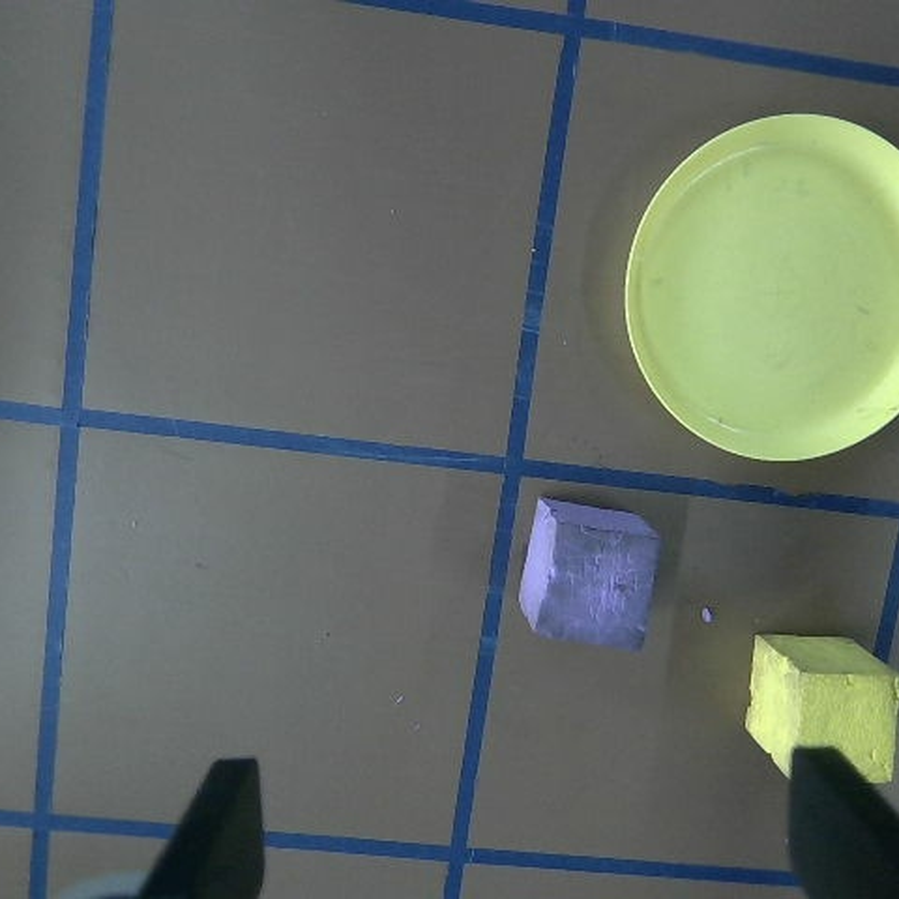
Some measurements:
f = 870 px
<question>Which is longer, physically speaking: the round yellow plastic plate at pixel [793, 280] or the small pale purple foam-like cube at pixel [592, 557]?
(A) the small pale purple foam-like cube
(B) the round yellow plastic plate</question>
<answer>B</answer>
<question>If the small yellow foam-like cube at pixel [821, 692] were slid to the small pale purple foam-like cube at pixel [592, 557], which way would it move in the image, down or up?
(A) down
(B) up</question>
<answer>B</answer>
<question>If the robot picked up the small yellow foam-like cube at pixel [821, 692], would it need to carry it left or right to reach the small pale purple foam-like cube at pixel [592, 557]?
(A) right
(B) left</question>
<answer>B</answer>
